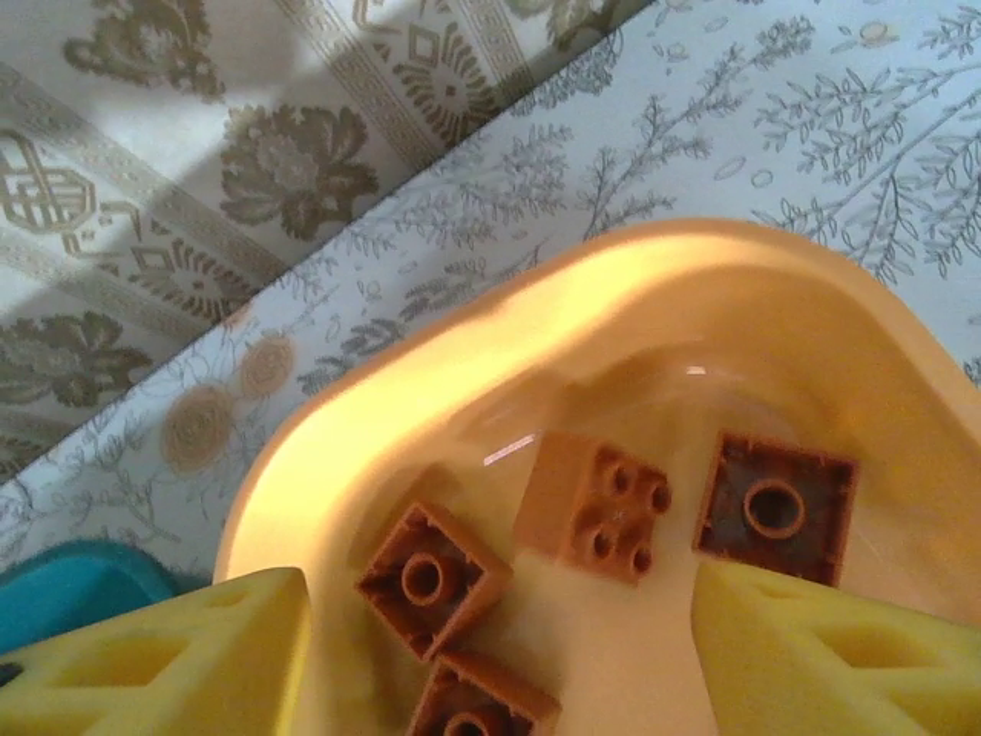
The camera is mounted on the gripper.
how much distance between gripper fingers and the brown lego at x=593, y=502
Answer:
~2.6 inches
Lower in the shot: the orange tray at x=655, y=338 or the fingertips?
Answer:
the fingertips
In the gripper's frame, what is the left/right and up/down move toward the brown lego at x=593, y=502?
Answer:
1.0 inches to the right / 1.0 inches down
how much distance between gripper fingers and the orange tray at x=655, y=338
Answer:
~3.6 inches
